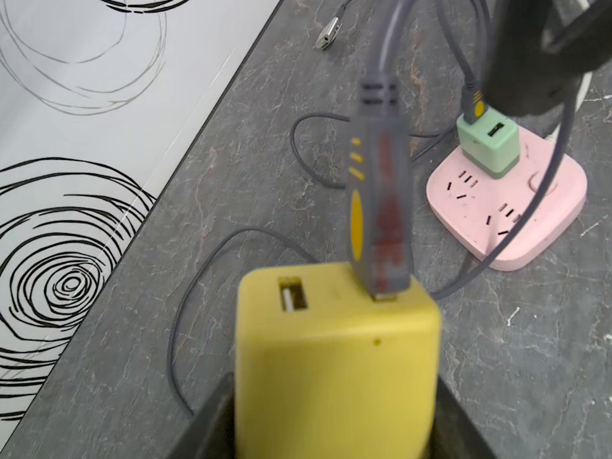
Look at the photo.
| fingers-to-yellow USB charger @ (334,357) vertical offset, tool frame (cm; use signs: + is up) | 2.9 |
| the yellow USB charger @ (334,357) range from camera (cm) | 6.8 |
